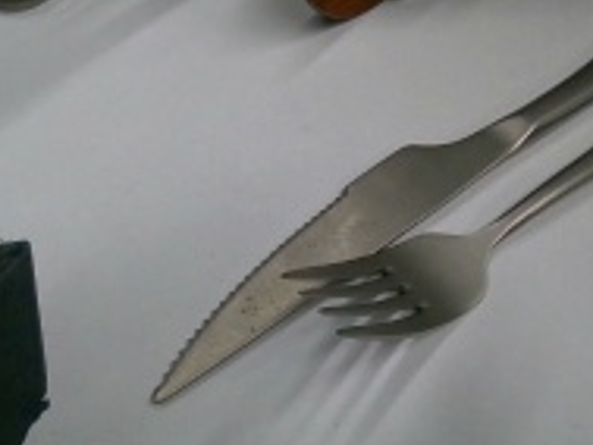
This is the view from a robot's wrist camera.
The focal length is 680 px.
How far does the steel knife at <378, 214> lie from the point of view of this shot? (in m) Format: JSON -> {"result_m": 0.176}
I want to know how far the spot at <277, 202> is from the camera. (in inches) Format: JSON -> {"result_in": 6.9}
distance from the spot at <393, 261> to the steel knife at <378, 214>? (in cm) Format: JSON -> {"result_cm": 1.5}
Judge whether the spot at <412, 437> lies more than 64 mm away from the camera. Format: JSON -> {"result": true}
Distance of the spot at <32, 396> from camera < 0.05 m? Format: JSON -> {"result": false}
